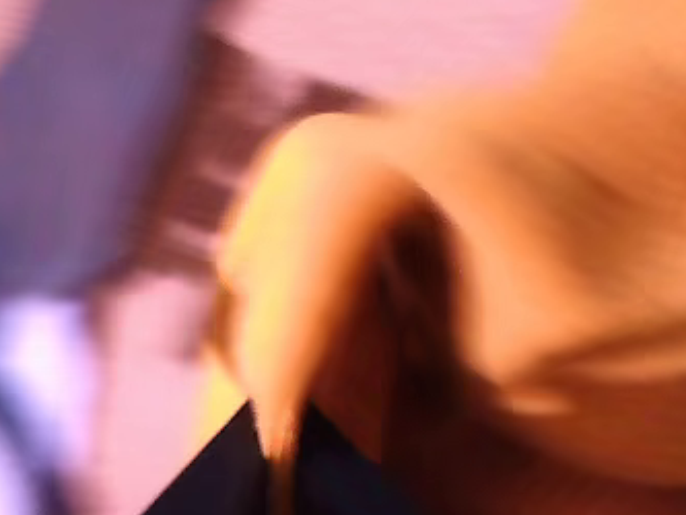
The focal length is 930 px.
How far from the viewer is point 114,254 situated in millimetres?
214

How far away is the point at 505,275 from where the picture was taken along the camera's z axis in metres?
0.139

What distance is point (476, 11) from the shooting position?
0.589 ft

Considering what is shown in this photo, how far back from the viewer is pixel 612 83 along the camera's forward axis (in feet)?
0.515

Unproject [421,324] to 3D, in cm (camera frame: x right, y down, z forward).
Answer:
(1.2, 1.0, 14.6)

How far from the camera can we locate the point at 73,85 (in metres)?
0.224

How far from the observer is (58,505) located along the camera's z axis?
20.9 cm

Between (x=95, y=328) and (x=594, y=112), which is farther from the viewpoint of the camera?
(x=95, y=328)

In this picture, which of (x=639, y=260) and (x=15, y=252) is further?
(x=15, y=252)

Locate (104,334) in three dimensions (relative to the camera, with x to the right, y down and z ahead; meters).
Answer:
(-0.055, 0.018, 0.212)

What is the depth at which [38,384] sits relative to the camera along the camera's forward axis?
0.215 m

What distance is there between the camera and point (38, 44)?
0.236 meters

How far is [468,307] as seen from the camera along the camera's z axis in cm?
14.1

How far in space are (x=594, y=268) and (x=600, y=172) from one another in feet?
0.056

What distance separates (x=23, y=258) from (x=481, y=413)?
12.6 cm

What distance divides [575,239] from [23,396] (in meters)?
0.137

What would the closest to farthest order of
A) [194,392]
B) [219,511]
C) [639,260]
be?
[219,511] → [639,260] → [194,392]

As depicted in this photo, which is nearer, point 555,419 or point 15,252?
point 555,419

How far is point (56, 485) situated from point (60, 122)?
8.7 centimetres

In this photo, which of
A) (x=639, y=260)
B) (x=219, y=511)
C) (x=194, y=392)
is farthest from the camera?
(x=194, y=392)

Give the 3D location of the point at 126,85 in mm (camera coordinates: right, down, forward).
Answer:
(-51, -41, 217)

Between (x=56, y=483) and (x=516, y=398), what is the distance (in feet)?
0.388
